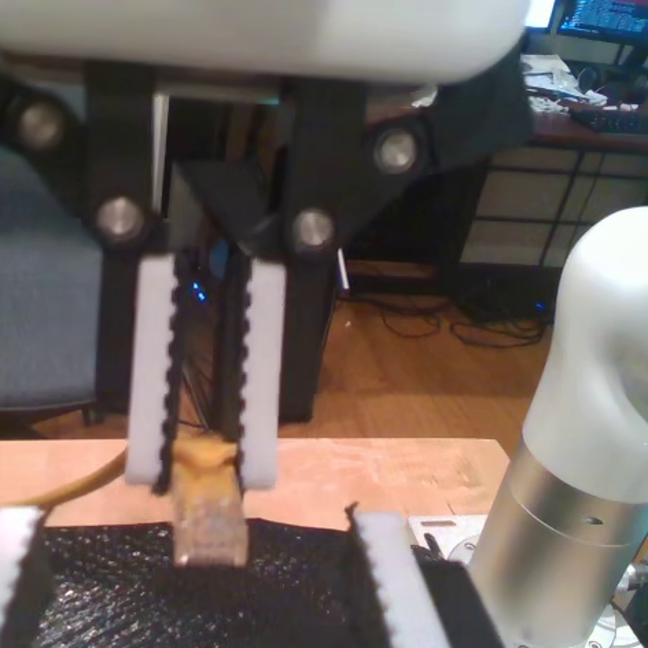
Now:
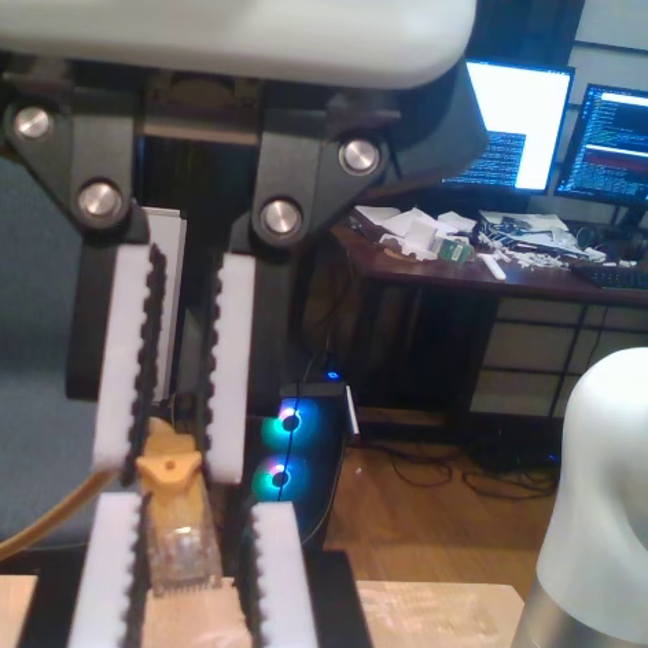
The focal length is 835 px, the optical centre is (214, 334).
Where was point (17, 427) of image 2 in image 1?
[3, 289]
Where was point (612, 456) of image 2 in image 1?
[607, 320]
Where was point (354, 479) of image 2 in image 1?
[343, 332]
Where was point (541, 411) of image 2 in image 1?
[532, 260]
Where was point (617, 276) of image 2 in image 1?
[617, 121]
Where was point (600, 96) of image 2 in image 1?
out of view
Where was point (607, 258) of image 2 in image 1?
[608, 101]
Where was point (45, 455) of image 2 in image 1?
[34, 316]
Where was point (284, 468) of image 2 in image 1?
hidden
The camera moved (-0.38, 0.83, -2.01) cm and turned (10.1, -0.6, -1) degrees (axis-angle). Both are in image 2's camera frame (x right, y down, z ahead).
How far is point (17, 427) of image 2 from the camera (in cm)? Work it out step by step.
Match in image 1: (3, 289)
Lens distortion: small
Without the rotation = (3, 289) rotated by (-10.1, 0.6, 1) degrees = (11, 433)
Disparity in x = 11 − 17 = -6 px, too small to triangulate
Estimated depth ≈ 140.1 cm
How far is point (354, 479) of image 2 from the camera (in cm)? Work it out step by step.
Match in image 1: (343, 332)
Lens distortion: small
Without the rotation = (343, 332) rotated by (-10.1, 0.6, 1) degrees = (353, 483)
Disparity in y = 483 − 479 = 4 px, too small to triangulate
Estimated depth ≈ 223.1 cm
